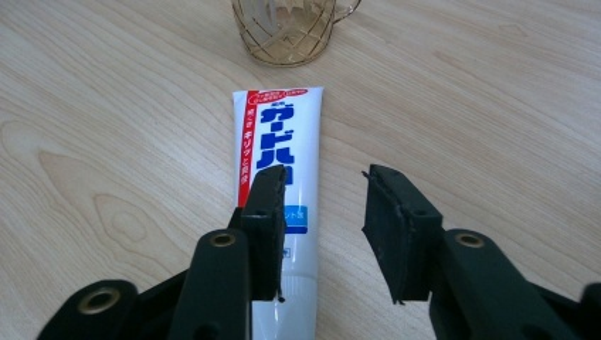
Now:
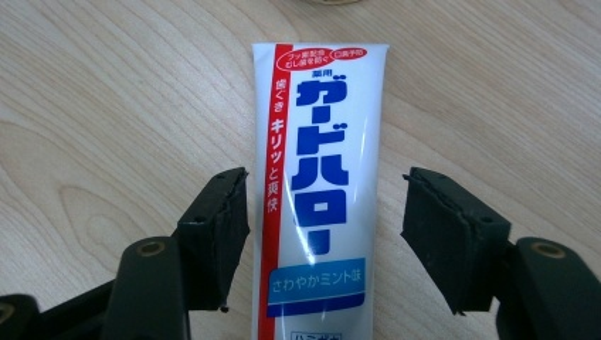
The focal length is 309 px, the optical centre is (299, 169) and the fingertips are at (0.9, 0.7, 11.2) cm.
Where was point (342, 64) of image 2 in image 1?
[291, 98]
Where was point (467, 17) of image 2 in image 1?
[378, 68]
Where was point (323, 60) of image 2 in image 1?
[279, 97]
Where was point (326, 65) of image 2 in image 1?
[280, 99]
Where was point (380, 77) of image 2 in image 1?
[318, 105]
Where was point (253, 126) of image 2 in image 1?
[232, 144]
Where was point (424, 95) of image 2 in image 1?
[353, 117]
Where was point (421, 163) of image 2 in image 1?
[355, 160]
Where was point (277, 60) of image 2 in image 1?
[248, 99]
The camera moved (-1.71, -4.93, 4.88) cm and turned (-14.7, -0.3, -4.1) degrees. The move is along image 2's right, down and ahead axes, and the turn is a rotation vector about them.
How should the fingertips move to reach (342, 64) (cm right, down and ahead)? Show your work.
Match in image 1: (291, 98)
Lens distortion: small
With the camera's turn undone = (291, 98) rotated by (14.7, 0.3, 4.1) degrees = (301, 7)
Parallax in y = 7 − 64 = -57 px
Pixels from centre = 7 − 169 = -162 px
Depth = (focal length × move down − pixels from centre × move ahead) ÷ parallax = (309 × (-4.93) − (-162) × 4.88) ÷ (-57) = (-1523.37 − (-790.56)) ÷ (-57) = -732.81 ÷ (-57) = 12.9 cm
Right of the camera = (x − centre x) × depth ÷ focal length = (342 − 299) × 12.9 ÷ 309 = 1.8 cm
Down from the camera = (y − centre y) × depth ÷ focal length = (64 − 169) × 12.9 ÷ 309 = -4.4 cm
Offset = (right, down, depth) − fingertips = (1.8, -4.4, 12.9) − (0.9, 0.7, 11.2) = (0.9, -5.1, 1.7) cm
Between the fingers? no
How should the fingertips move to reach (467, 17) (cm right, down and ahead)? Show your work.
Match in image 1: (378, 68)
Lens distortion: small
With the camera's turn undone = (378, 68) rotated by (14.7, 0.3, 4.1) degrees = (401, -23)
Parallax in x = 401 − 467 = -66 px
Pixels from centre = 401 − 299 = 102 px
Depth = (focal length × move right − pixels from centre × move ahead) ÷ parallax = (309 × (-1.71) − 102 × 4.88) ÷ (-66) = (-528.39 − 497.76) ÷ (-66) = -1026.15 ÷ (-66) = 15.5 cm
Right of the camera = (x − centre x) × depth ÷ focal length = (467 − 299) × 15.5 ÷ 309 = 8.4 cm
Down from the camera = (y − centre y) × depth ÷ focal length = (17 − 169) × 15.5 ÷ 309 = -7.6 cm
Offset = (right, down, depth) − fingertips = (8.4, -7.6, 15.5) − (0.9, 0.7, 11.2) = (7.5, -8.3, 4.3) cm
Between the fingers? no
